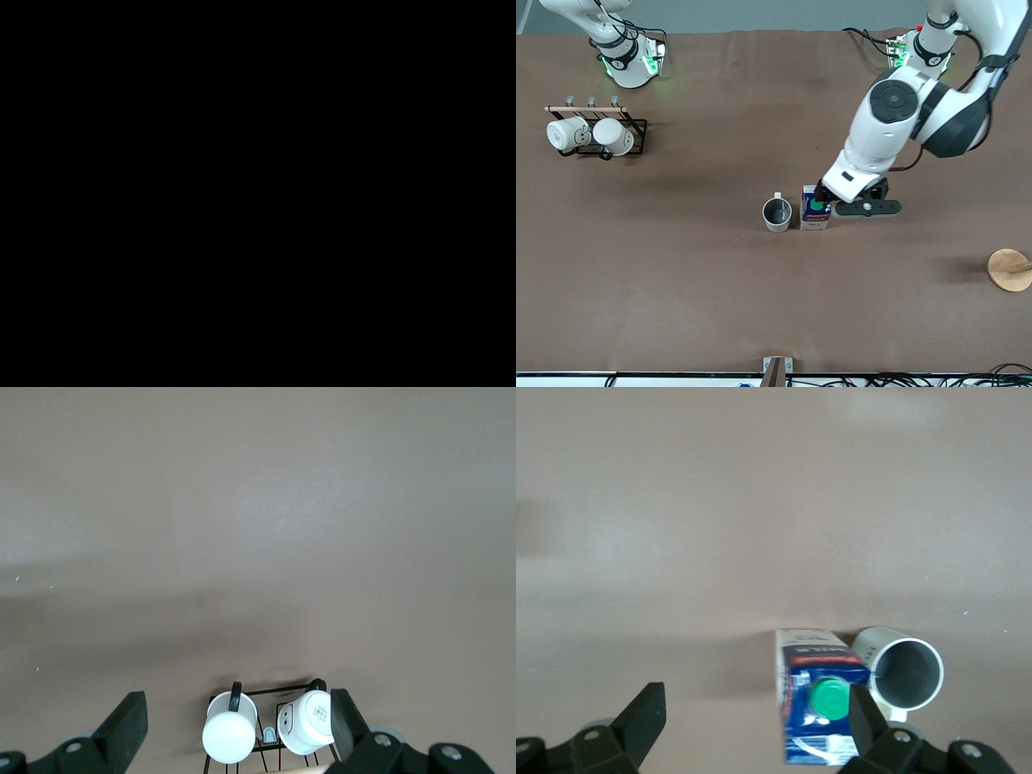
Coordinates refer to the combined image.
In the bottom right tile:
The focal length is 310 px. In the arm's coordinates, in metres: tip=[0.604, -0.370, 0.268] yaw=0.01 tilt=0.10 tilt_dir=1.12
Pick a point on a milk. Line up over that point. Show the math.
Milk: pixel (818, 709)
Where the gripper would land: (761, 629)
Error right in the picture ≈ 0.045 m
Error up in the picture ≈ -0.033 m
Picture right, in the arm's axes = (cos(yaw), sin(yaw)) = (cos(0.01), sin(0.01)) = (1.000, 0.010)
Picture up, in the arm's axes = (-sin(yaw), cos(yaw)) = (-0.010, 1.000)
Move = error right × picture right + error up × picture up = 0.045 × (1.000, 0.010) + (-0.033) × (-0.010, 1.000) = (0.045, -0.033) m
New position = tip + move = (0.604, -0.370) + (0.045, -0.033) = (0.649, -0.403) m
Length of the move = √(0.045² + (-0.033)²) = 0.056 m
Lined up before moving (within 0.02 m)? 0.056 ≥ 0.02, so no
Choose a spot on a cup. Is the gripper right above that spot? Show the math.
Cup: pixel (906, 672)
Where the gripper would land: (761, 629)
Error right in the picture ≈ 0.191 m
Error up in the picture ≈ -0.057 m
Picture right, in the arm's axes = (cos(yaw), sin(yaw)) = (cos(0.01), sin(0.01)) = (1.000, 0.010)
Picture up, in the arm's axes = (-sin(yaw), cos(yaw)) = (-0.010, 1.000)
Move = error right × picture right + error up × picture up = 0.191 × (1.000, 0.010) + (-0.057) × (-0.010, 1.000) = (0.192, -0.055) m
New position = tip + move = (0.604, -0.370) + (0.192, -0.055) = (0.796, -0.425) m
Length of the move = √(0.192² + (-0.055)²) = 0.200 m
Lined up (within 0.02 m)? 0.200 ≥ 0.02, so no
